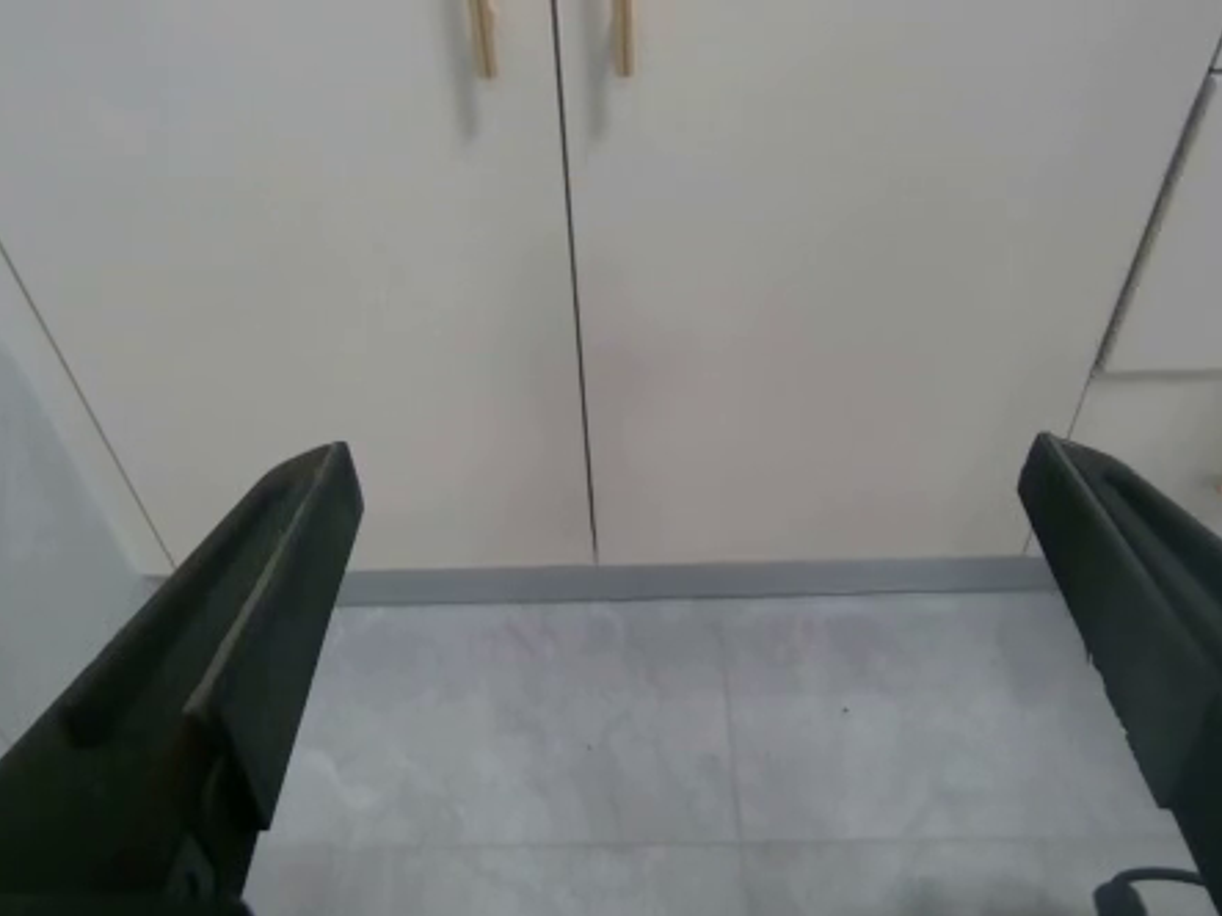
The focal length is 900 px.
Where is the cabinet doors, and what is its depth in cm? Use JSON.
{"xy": [853, 249], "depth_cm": 66.4}
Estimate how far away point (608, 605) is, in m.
1.022
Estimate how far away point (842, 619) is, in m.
0.992
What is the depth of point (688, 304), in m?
0.694
